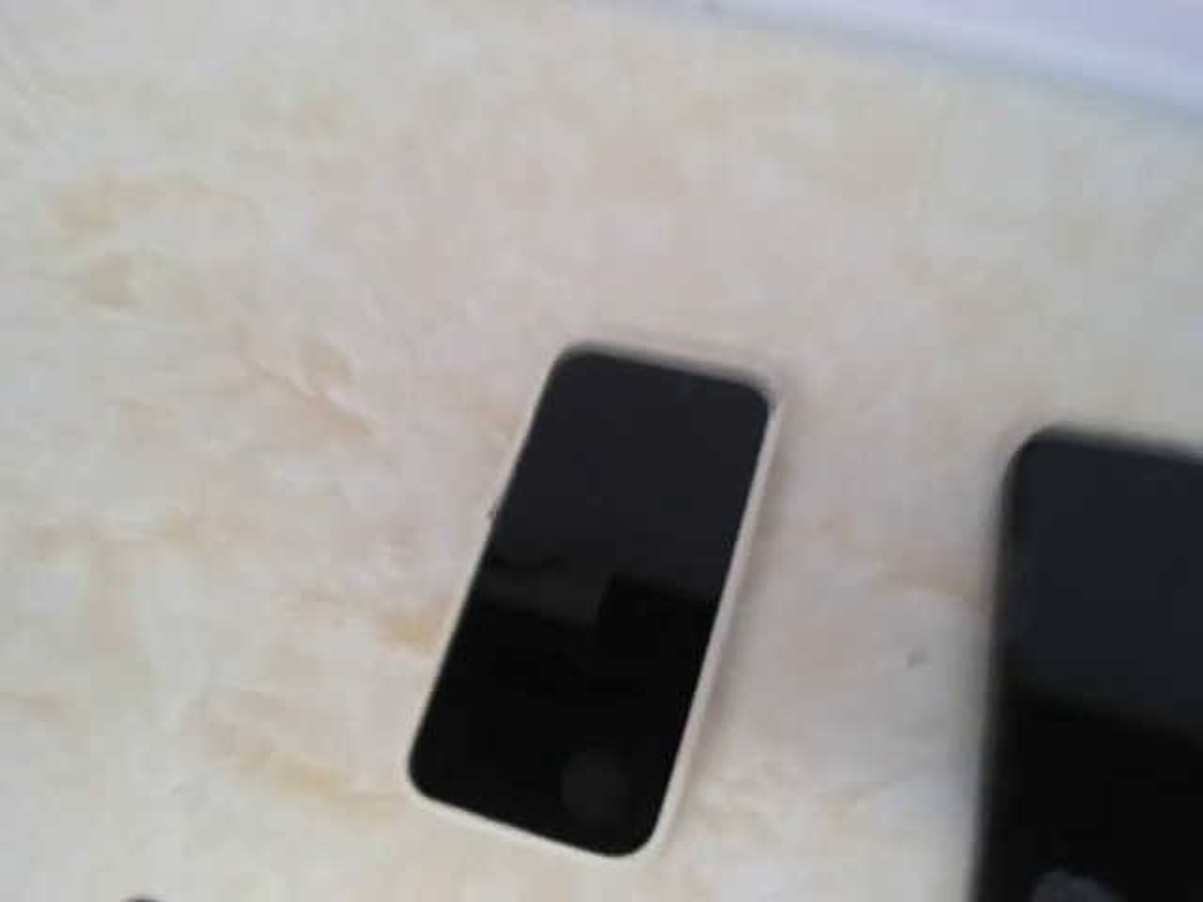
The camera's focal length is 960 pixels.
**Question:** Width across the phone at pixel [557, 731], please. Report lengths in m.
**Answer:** 0.072 meters

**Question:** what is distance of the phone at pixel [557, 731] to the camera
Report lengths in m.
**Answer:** 0.247 meters

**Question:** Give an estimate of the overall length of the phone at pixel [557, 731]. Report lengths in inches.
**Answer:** 5.8 inches

